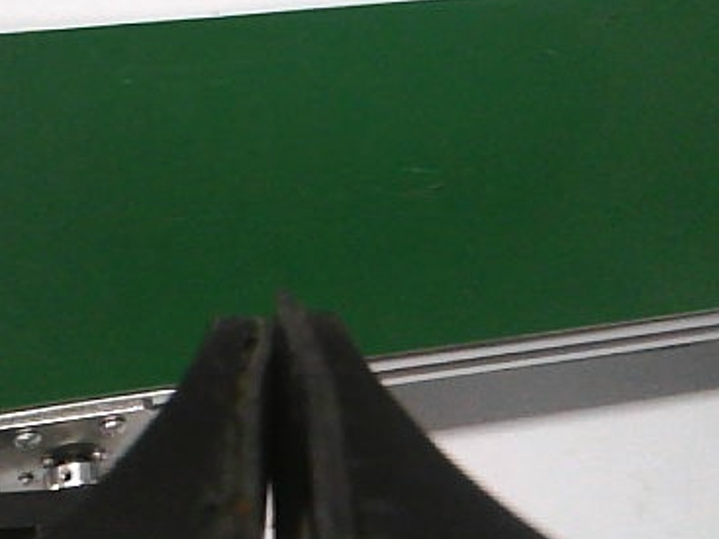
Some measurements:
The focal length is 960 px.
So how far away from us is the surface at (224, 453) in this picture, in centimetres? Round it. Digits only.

8

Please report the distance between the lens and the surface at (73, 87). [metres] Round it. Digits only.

0.34

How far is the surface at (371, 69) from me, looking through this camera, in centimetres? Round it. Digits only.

36

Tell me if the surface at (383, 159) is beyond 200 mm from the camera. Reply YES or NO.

YES

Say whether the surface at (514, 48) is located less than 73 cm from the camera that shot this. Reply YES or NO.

YES

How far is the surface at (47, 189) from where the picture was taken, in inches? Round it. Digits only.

12

